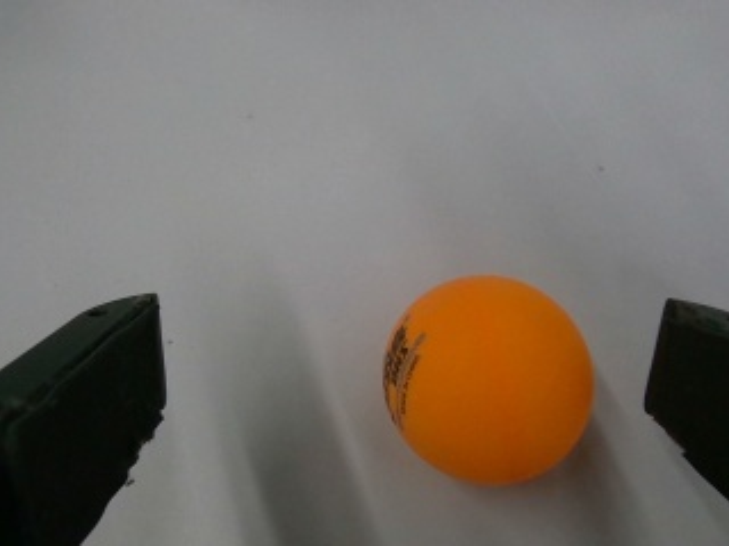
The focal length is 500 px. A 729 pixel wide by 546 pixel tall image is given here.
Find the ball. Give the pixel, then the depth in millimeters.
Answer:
(490, 378), 81 millimeters

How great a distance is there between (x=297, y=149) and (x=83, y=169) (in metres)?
0.07

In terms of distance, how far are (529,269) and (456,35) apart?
8.3 centimetres

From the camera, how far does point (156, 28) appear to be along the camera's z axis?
0.17 meters

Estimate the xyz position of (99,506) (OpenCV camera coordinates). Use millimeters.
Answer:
(-36, 31, 65)

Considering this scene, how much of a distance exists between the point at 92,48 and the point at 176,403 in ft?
0.43

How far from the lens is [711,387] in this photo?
0.243ft

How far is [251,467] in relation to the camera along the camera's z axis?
11.3 centimetres

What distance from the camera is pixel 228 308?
12.9cm

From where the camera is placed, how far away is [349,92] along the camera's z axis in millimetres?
153

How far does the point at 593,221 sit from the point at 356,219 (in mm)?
63

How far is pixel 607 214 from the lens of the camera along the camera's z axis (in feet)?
0.43

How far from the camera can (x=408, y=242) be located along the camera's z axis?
13.2 cm

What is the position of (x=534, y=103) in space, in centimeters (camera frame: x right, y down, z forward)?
(5.0, -5.0, 14.7)

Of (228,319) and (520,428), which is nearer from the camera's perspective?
(520,428)

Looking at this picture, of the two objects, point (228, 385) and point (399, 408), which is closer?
point (399, 408)

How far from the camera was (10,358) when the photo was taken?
0.13 metres

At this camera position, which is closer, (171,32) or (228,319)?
(228,319)
